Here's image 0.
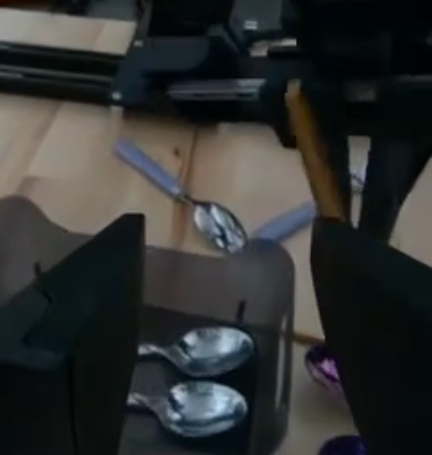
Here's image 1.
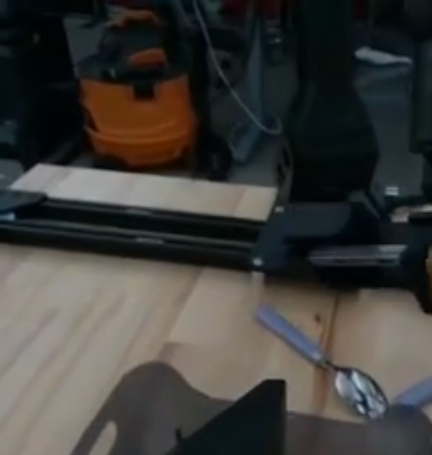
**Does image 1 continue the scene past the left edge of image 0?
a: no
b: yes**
b

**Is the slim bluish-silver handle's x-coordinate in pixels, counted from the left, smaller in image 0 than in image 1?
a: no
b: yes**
b

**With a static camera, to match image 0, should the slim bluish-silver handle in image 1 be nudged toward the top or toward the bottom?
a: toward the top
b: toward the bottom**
a

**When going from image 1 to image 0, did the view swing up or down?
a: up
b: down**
b

